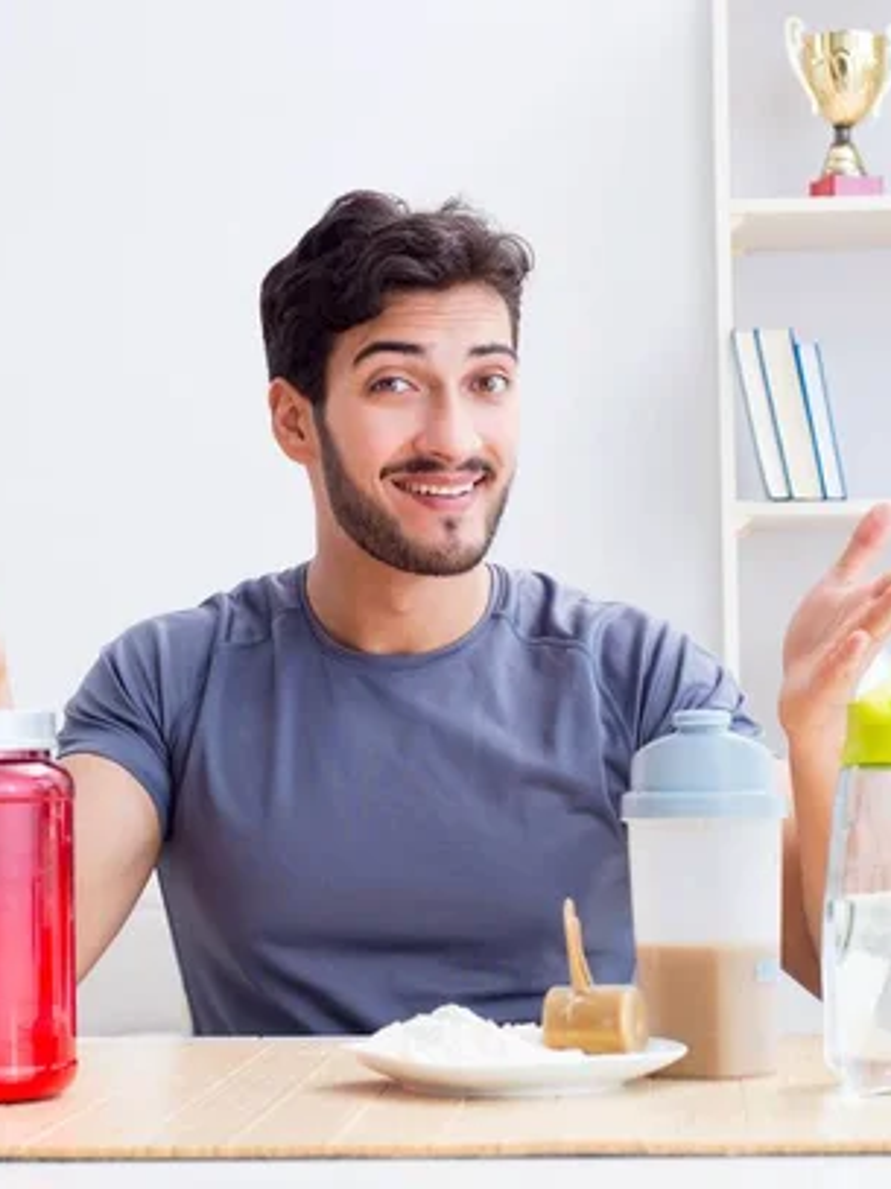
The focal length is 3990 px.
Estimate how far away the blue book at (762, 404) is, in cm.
495.5
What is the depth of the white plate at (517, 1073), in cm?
214.9
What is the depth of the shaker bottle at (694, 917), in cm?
224.8
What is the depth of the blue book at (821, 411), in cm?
493.4
